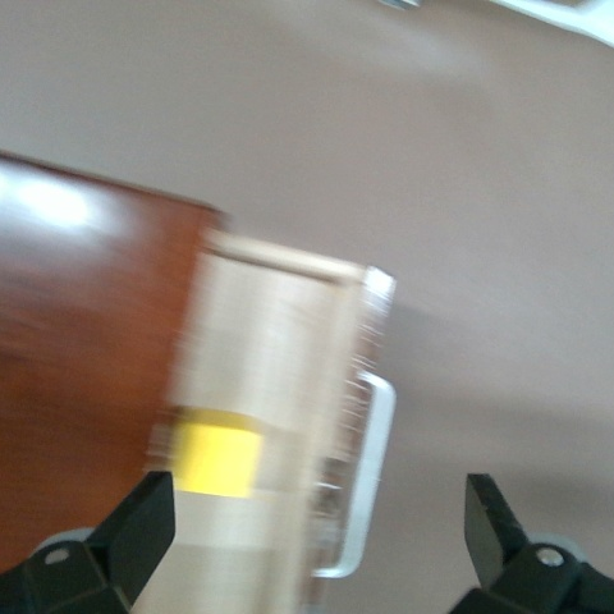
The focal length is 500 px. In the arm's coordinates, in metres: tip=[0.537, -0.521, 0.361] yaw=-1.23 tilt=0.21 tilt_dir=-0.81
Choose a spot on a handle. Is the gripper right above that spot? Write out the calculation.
Handle: at (381, 406)
Spot straight below the gripper: (280, 387)
Error right in the image ~ 0.115 m
Error up in the image ~ -0.043 m
Image right, in the arm's axes = (cos(yaw), sin(yaw)) = (cos(-1.23), sin(-1.23)) = (0.334, -0.942)
Image up, in the arm's axes = (-sin(yaw), cos(yaw)) = (0.942, 0.334)
Move = error right * image right + error up * image up = 0.115 * (0.334, -0.942) + (-0.043) * (0.942, 0.334) = (-0.002, -0.123) m
New position = tip + move = (0.537, -0.521) + (-0.002, -0.123) = (0.535, -0.644) m
Distance to move = sqrt((-0.002)**2 + (-0.123)**2) = 0.123 m
Lined up (within 0.02 m)? 0.123 >= 0.02, so no
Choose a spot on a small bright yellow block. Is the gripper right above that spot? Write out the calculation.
Small bright yellow block: at (216, 447)
Spot straight below the gripper: (280, 387)
Error right in the image ~ -0.050 m
Error up in the image ~ -0.036 m
Image right, in the arm's axes = (cos(yaw), sin(yaw)) = (cos(-1.23), sin(-1.23)) = (0.334, -0.942)
Image up, in the arm's axes = (-sin(yaw), cos(yaw)) = (0.942, 0.334)
Move = error right * image right + error up * image up = -0.050 * (0.334, -0.942) + (-0.036) * (0.942, 0.334) = (-0.051, 0.035) m
New position = tip + move = (0.537, -0.521) + (-0.051, 0.035) = (0.486, -0.486) m
Distance to move = sqrt((-0.051)**2 + 0.035**2) = 0.062 m
Lined up (within 0.02 m)? 0.062 >= 0.02, so no
